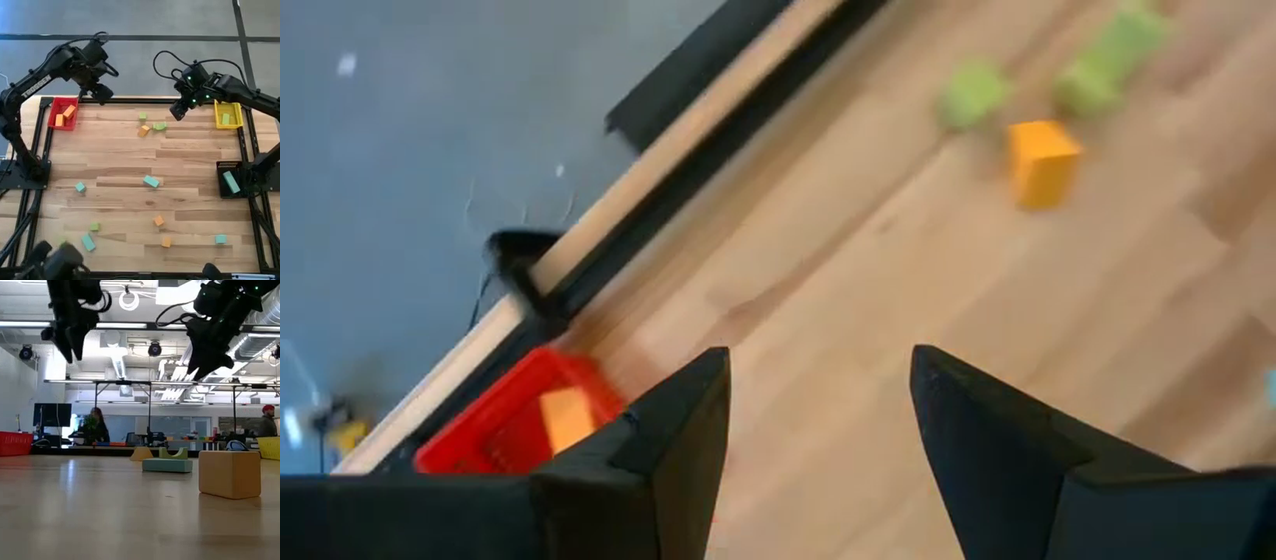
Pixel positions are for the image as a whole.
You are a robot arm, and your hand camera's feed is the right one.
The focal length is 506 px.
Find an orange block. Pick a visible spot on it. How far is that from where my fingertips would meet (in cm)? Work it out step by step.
Where the fingertips would meet: pixel (828, 373), depth ≈ 11.0 cm
Orange block: pixel (1044, 161), depth ≈ 30.8 cm
Ahead = object depth − fingertip depth = 30.8 − 11.0 = 19.8 cm
Right of the fingertips ≈ 15.1 cm
Down from the fingertips ≈ -9.5 cm
Straight-line distance = √(ahead² + right² + down²) = √(19.8² + 15.1² + (-9.5)²) = 26.7 cm
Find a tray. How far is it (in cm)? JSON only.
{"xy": [515, 428], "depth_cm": 35.4}
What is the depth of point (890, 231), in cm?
33.7
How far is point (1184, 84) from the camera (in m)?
0.327
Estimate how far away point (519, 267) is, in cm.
33.6
